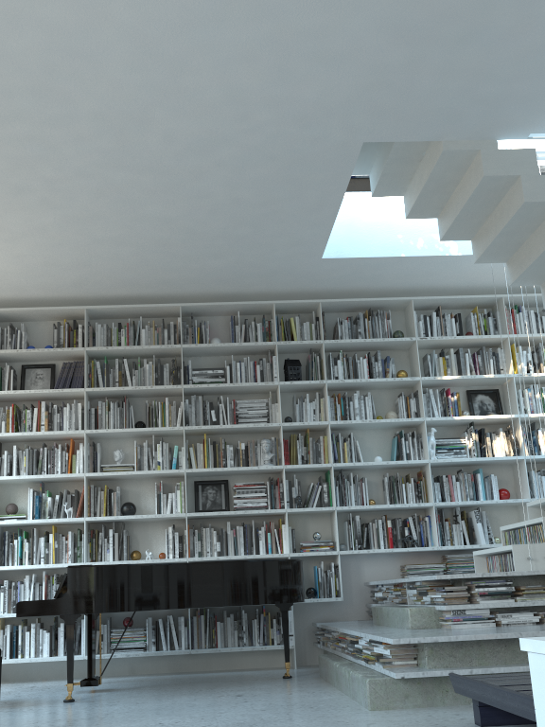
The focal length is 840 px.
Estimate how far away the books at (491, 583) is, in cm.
514.1
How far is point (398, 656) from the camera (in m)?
4.516
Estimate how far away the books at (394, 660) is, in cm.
452.0
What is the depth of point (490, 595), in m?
5.109
